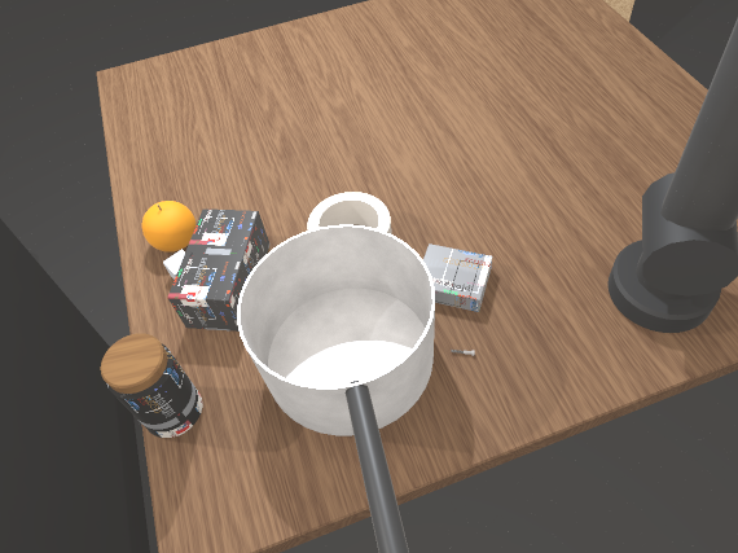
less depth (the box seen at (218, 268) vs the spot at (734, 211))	spot at (734, 211)
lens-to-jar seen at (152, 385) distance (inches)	23.0
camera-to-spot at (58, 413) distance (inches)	48.6
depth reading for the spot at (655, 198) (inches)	25.0
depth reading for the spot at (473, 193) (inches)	33.2
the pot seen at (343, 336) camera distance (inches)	28.3
